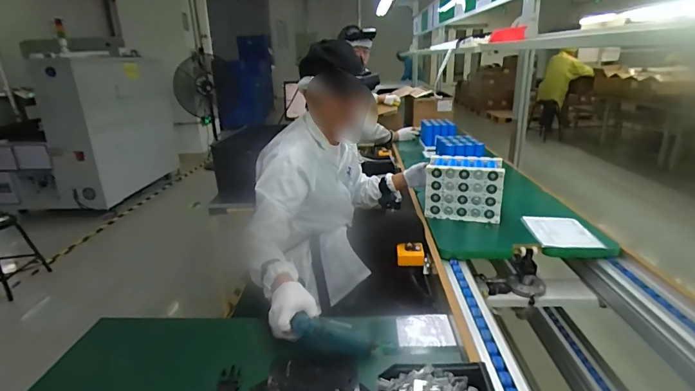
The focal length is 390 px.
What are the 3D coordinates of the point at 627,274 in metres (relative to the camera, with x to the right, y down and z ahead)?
(0.716, 0.204, 1.006)

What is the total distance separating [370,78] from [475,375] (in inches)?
30.11

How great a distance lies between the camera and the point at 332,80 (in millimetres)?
1097

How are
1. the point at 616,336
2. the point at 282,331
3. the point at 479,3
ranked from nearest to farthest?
the point at 282,331 < the point at 616,336 < the point at 479,3

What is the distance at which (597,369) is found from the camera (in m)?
1.168

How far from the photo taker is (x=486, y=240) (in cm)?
126.4

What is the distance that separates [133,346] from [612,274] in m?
1.171

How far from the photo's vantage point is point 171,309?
87.42 inches

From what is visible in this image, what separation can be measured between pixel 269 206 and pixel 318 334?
35.9 cm

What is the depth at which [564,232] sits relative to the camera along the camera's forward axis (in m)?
1.135

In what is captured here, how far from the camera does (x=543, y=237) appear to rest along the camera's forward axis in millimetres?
1101

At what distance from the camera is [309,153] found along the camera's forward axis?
42.50 inches

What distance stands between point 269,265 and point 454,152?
3.459 ft

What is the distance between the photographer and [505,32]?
5.171ft

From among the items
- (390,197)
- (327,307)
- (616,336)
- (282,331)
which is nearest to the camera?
(282,331)

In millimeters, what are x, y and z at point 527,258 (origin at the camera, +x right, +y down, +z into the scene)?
(496, 173, 1082)

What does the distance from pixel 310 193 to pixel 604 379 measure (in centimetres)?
99.2

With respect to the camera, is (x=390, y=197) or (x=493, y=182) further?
(x=390, y=197)

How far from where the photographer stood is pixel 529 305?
1065 millimetres

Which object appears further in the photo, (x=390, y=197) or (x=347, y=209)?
(x=390, y=197)

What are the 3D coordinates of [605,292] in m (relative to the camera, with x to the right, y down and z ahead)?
(0.671, 0.252, 1.022)

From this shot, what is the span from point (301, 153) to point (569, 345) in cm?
102.9
